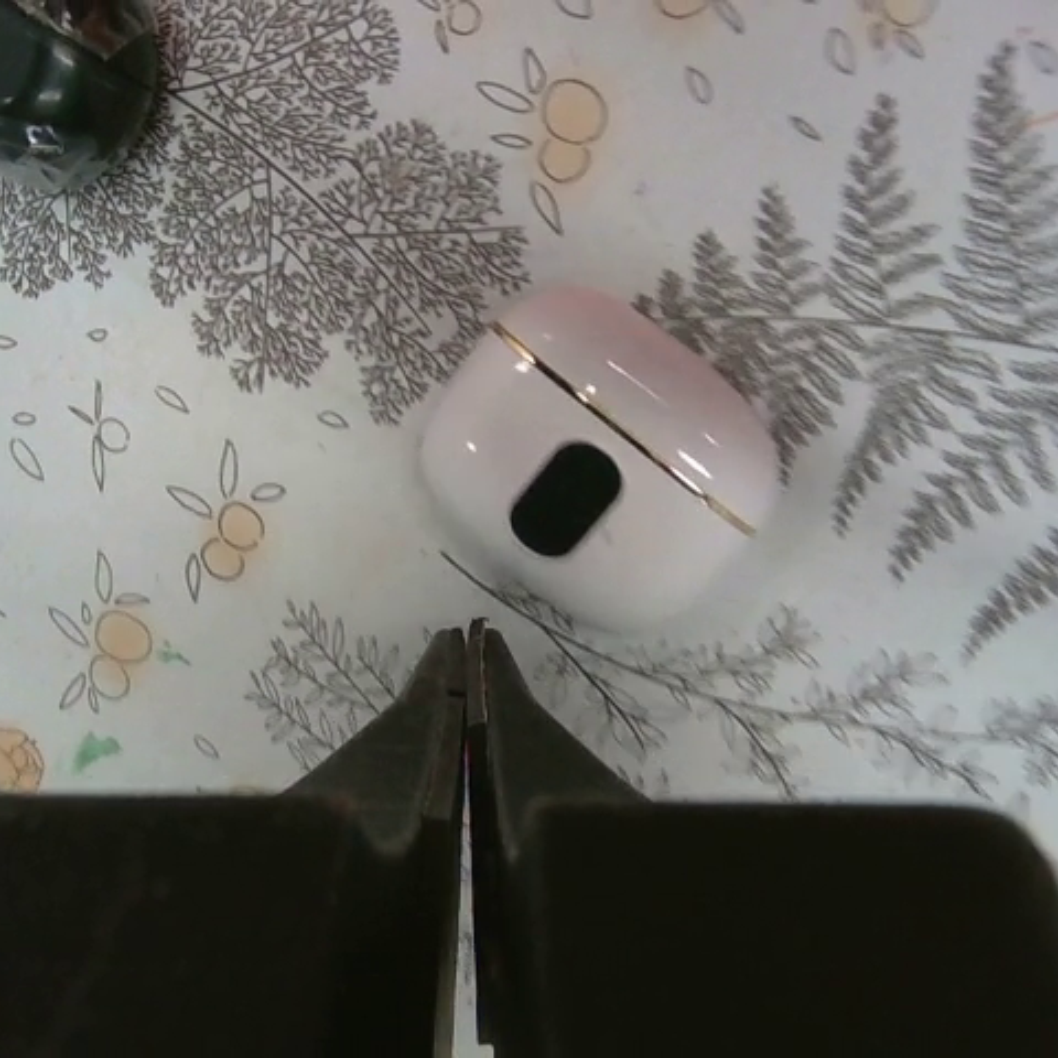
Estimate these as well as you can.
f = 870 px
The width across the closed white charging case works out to 0.050 m.
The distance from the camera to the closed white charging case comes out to 0.130 m.
